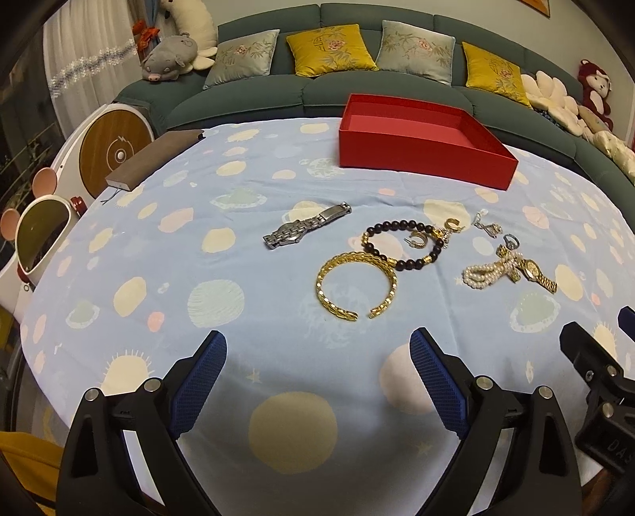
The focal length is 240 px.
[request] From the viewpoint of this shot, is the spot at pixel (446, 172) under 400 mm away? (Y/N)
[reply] Y
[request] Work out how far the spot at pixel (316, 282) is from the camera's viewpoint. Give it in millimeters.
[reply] 182 mm
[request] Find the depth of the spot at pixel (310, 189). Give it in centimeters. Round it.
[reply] 26 cm
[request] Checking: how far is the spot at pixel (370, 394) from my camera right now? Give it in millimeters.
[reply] 129 mm
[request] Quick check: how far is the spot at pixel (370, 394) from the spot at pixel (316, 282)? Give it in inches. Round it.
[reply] 4 in
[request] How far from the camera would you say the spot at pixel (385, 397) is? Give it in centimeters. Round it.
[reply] 13 cm
